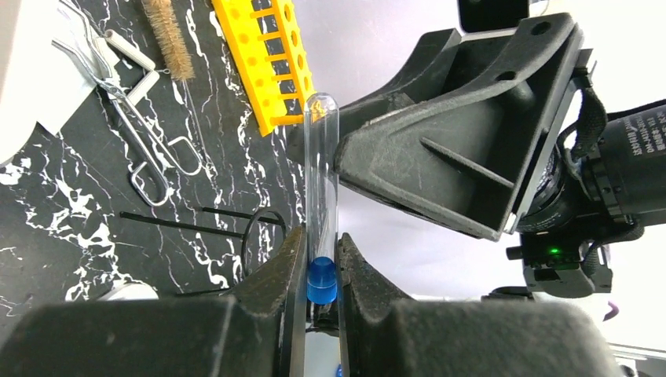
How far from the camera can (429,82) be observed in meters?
0.177

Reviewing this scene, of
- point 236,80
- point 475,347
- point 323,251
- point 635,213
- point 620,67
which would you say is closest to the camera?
point 475,347

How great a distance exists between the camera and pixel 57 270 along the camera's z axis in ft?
0.870

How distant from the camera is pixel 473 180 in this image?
0.140 metres

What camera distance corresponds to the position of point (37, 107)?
0.126 metres

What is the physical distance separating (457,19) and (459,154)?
1.868 ft

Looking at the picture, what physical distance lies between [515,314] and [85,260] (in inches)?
13.43

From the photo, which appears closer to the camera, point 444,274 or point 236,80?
point 236,80

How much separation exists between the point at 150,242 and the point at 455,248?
2.168 ft

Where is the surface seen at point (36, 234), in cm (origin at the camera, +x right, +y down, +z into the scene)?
(-21.8, 3.2, 25.1)

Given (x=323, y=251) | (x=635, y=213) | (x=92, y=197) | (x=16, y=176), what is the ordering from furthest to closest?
(x=92, y=197) → (x=16, y=176) → (x=635, y=213) → (x=323, y=251)

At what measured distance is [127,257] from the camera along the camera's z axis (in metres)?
0.323

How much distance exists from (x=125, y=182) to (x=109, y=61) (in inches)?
4.32

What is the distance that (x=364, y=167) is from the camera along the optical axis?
0.112 meters

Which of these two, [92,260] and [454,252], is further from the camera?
[454,252]

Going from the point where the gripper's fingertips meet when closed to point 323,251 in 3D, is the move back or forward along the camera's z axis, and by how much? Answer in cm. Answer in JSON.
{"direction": "back", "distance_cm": 2.2}

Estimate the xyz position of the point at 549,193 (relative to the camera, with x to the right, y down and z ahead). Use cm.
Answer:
(13.0, 0.1, 19.6)

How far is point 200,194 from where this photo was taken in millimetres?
416

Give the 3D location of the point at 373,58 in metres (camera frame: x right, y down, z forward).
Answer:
(0.091, -0.260, 0.660)

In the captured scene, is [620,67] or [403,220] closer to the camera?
[620,67]

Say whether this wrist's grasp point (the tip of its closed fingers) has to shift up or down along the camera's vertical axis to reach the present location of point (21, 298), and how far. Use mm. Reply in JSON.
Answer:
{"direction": "down", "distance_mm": 60}

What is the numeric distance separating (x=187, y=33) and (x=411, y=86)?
33.1 cm

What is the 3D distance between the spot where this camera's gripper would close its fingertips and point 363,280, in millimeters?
64

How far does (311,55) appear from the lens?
27.30 inches

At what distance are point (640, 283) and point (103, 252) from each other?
3.076ft

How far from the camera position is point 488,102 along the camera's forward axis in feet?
0.442

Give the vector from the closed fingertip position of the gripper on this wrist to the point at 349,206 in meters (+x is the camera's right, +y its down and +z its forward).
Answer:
(0.059, 0.019, 0.686)
